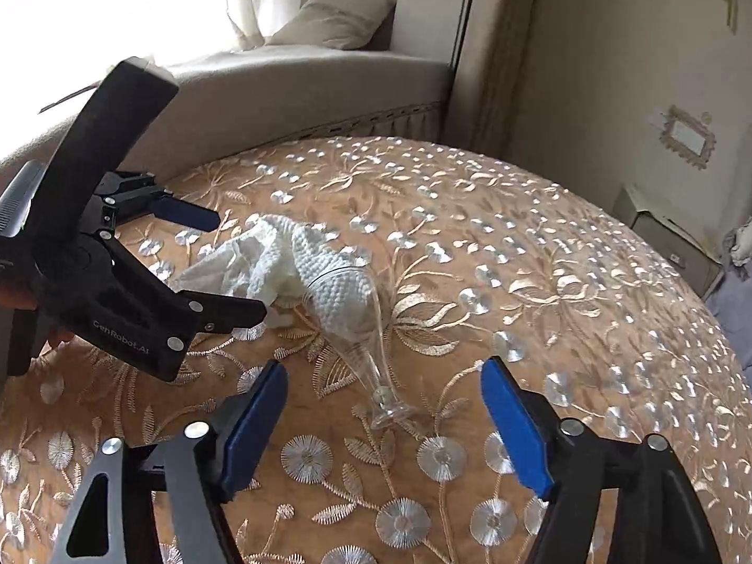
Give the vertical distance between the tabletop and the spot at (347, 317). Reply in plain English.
It's 1.6 centimeters up.
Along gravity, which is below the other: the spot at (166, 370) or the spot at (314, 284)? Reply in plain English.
It's the spot at (314, 284).
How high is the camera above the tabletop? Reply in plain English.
The camera is at 15.4 centimeters.
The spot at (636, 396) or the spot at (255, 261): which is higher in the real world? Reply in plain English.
It's the spot at (255, 261).
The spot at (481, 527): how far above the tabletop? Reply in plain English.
It's 0.0 centimeters up.
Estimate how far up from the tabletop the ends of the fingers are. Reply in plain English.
The tips are 4.0 centimeters up.
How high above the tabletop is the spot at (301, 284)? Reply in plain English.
Its height is 1.8 centimeters.
